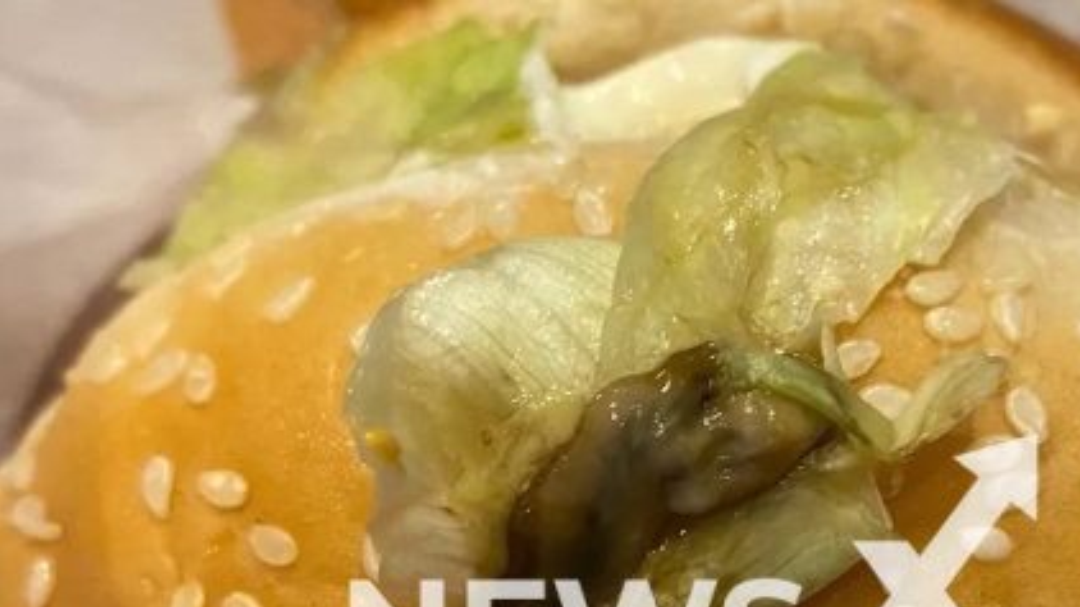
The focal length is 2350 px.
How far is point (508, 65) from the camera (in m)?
0.194
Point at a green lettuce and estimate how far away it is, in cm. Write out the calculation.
Location: (792, 216)
Opposite edges: (607, 329), (966, 119)
Size in pixels = √((966 − 607)² + (329 − 119)²) = 416 px
Actual size ≈ 2.8 cm
Depth = focal length × actual size / size in pixels = 2350 × 2.8 / 416 = 15.8 cm
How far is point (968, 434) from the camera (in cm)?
15.9
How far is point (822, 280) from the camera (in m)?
0.158
